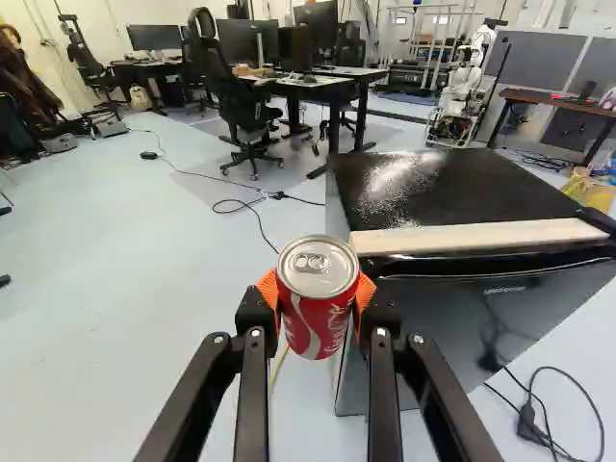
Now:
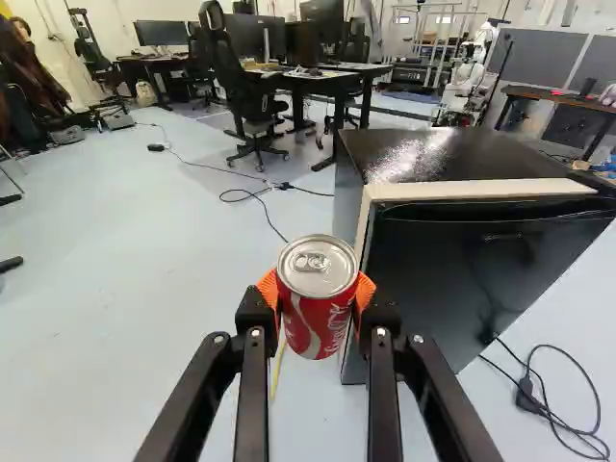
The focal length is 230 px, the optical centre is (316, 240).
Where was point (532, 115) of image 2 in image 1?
[531, 118]
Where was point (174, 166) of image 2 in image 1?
[167, 175]
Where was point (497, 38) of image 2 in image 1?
[494, 40]
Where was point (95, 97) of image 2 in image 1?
[89, 102]
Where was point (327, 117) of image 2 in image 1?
[323, 122]
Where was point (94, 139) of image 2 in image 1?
[87, 146]
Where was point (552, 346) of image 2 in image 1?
[556, 368]
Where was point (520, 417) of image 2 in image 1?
[521, 446]
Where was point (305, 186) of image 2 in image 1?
[300, 195]
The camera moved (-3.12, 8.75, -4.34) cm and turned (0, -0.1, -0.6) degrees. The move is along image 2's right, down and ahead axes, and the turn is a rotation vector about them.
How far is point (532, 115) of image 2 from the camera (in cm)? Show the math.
Same point in image 1: (531, 118)
Lens distortion: too large to triangulate
Depth by eye ≈ 259.7 cm
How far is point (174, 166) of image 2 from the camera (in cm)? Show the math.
Same point in image 1: (167, 175)
Lens distortion: small
Corrected for the turn = (167, 175) rotated by (0, 0.1, 0.6) degrees = (168, 174)
Parallax in y = 174 - 166 = 8 px, too small to triangulate
Depth by eye ≈ 234.5 cm
